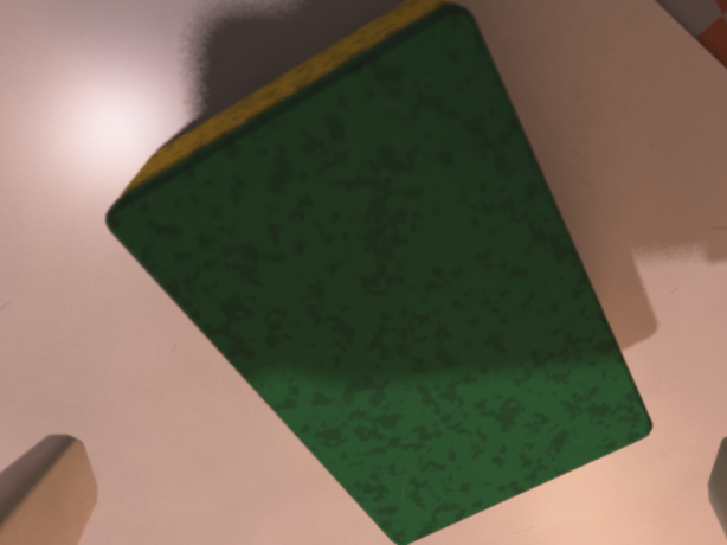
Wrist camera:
From the fingertips, how would one move along the gripper's axes to arrive at pixel column 688, row 215? Roughly is fine.
=> 7 cm to the right / 2 cm up / 6 cm forward
From the wrist camera, does pixel column 187, row 444 show up left or right of the gripper?
=> left
How far are the pincers' tips from the sponge? Roughly is fine.
=> around 3 cm
